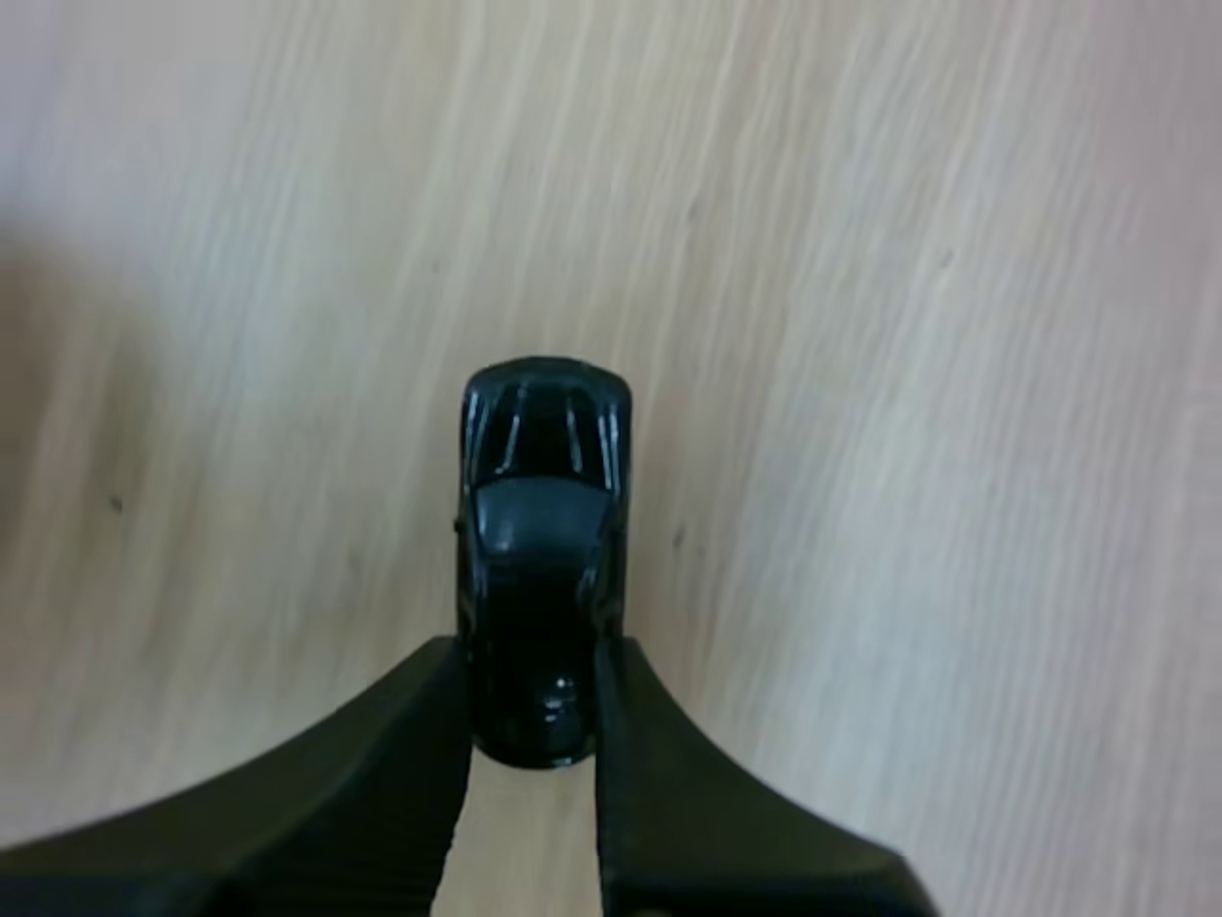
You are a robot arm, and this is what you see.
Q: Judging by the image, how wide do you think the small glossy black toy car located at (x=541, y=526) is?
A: 2.6 cm
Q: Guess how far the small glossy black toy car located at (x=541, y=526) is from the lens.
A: 11.3 cm
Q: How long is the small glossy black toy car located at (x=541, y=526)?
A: 6.6 cm
